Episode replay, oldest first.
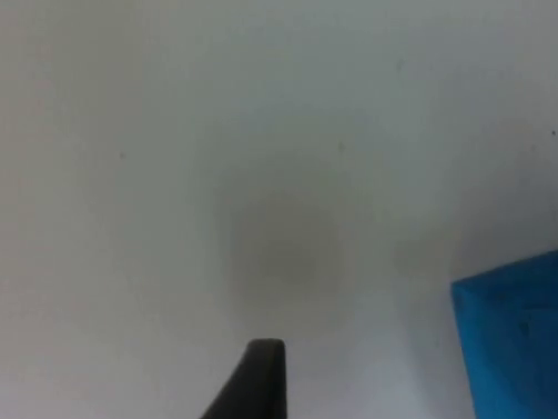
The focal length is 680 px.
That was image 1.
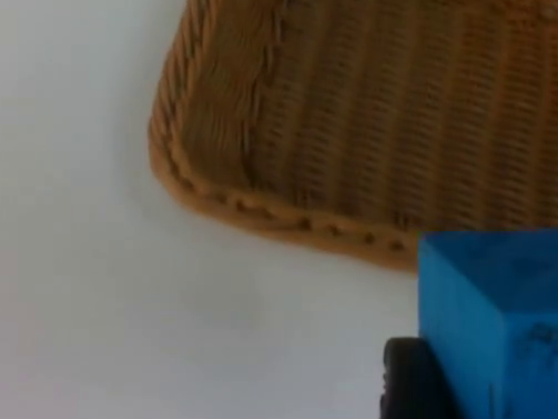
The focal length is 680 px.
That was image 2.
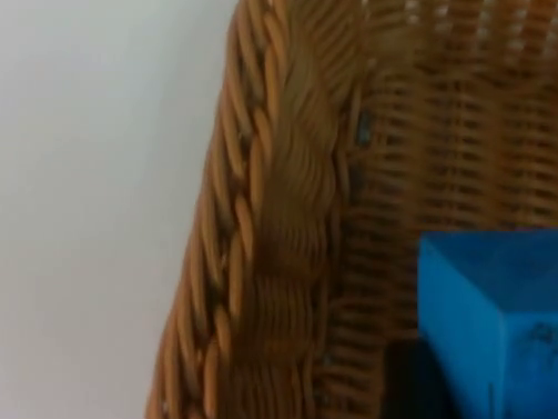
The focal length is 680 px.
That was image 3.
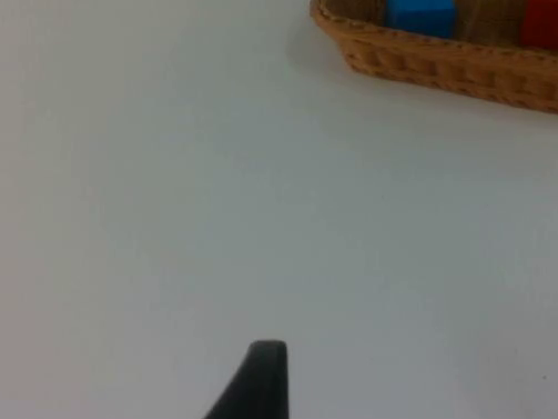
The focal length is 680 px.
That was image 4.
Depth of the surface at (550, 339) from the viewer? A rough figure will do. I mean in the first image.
0.12 m

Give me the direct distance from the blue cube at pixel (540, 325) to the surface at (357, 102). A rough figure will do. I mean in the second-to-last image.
0.14 m

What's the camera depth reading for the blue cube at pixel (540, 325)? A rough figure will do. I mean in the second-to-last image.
0.08 m

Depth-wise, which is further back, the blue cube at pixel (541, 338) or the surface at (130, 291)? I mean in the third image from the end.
the surface at (130, 291)

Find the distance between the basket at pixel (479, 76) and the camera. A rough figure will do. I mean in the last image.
0.54 m

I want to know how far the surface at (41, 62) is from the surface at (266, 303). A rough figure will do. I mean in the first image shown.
0.07 m

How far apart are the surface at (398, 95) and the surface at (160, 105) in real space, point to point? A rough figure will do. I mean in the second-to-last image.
0.08 m

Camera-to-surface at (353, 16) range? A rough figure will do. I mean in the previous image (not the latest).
0.19 m

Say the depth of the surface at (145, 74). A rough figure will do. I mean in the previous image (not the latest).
0.23 m

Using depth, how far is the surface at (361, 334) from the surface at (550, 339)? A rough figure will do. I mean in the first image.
0.05 m

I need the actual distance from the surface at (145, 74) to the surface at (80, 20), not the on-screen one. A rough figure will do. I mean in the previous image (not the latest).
0.03 m

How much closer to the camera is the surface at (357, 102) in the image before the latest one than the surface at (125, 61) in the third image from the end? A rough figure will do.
0.14 m

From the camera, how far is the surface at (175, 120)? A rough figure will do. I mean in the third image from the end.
0.27 m

